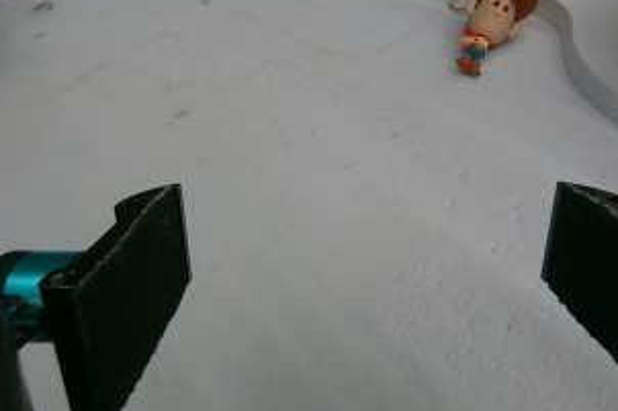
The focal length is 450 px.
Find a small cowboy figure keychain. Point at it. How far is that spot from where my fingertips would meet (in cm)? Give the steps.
Where the fingertips would meet: pixel (354, 215), depth ≈ 11.2 cm
Small cowboy figure keychain: pixel (504, 1), depth ≈ 26.4 cm
Ahead = object depth - fingertip depth = 26.4 - 11.2 = 15.2 cm
Right of the fingertips ≈ 10.2 cm
Down from the fingertips ≈ -11.9 cm
Total distance = sqrt(ahead^2 + right^2 + down^2) = sqrt(15.2^2 + 10.2^2 + (-11.9)^2) = 21.8 cm
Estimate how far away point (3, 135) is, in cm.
27.3
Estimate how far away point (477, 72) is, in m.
0.254
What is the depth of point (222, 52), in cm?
30.6
